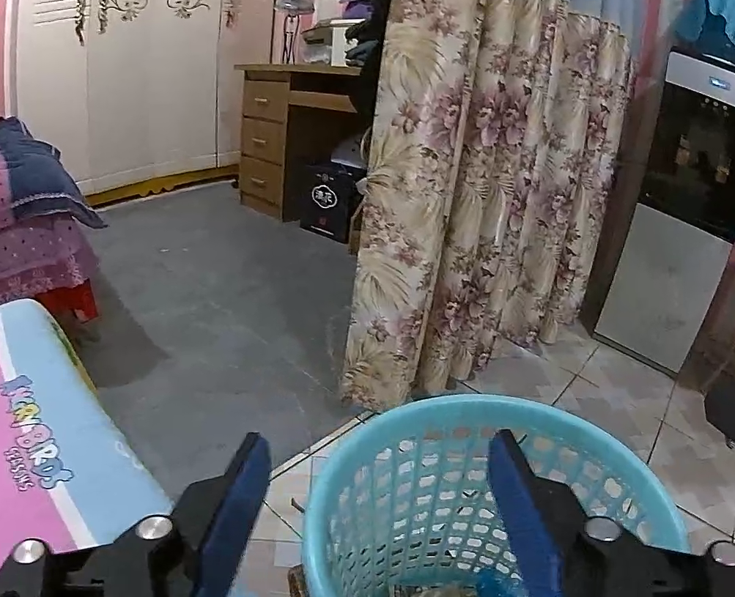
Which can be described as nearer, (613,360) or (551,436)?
(551,436)

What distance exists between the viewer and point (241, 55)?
96.04 inches

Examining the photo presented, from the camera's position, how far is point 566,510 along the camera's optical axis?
0.259ft

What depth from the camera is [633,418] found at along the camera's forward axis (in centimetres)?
107.7

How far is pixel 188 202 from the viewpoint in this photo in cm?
229.9

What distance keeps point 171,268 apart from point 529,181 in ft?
4.258

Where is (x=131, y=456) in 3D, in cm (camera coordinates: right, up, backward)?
(-16.9, -11.0, -27.8)

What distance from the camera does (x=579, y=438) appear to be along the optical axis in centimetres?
31.5

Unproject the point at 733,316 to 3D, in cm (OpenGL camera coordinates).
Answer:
(137.0, -3.8, -129.4)

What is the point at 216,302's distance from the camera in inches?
55.71

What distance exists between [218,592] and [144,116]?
2654 mm

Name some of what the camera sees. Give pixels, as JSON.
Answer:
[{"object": "round turquoise plastic lattice basket", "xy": [494, 420]}]

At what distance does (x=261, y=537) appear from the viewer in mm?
707

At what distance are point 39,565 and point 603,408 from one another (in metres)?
1.294

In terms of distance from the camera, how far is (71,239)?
2.990 ft

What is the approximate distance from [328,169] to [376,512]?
1726mm

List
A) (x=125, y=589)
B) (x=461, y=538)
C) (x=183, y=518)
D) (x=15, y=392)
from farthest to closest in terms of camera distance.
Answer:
(x=461, y=538)
(x=15, y=392)
(x=183, y=518)
(x=125, y=589)

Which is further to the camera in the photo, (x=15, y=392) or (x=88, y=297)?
(x=88, y=297)
